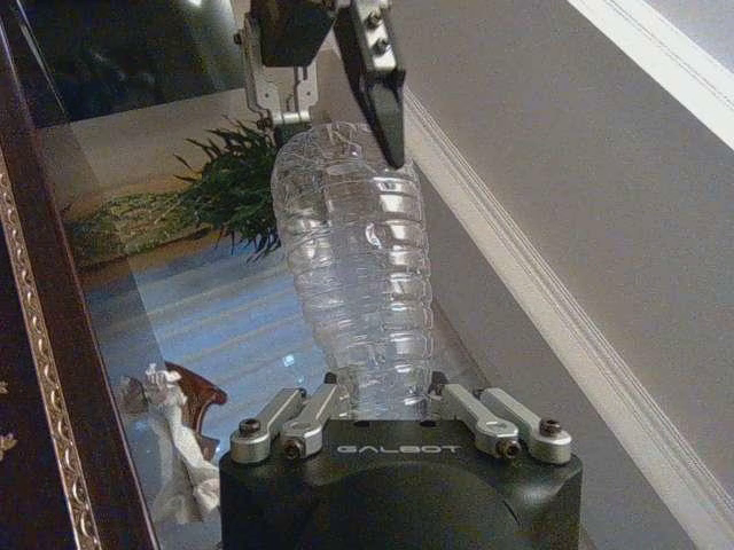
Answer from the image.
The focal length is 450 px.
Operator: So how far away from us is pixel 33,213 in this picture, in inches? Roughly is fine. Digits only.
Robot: 15
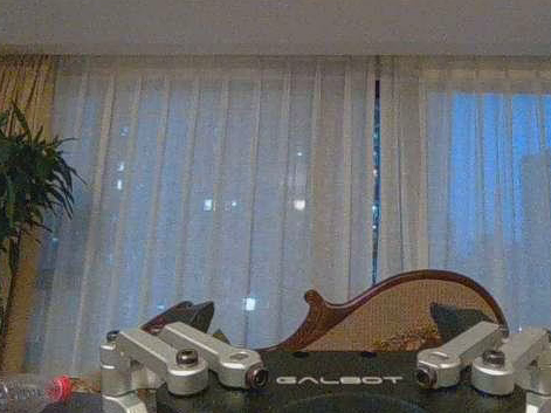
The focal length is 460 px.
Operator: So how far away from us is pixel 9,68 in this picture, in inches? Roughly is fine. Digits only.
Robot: 117
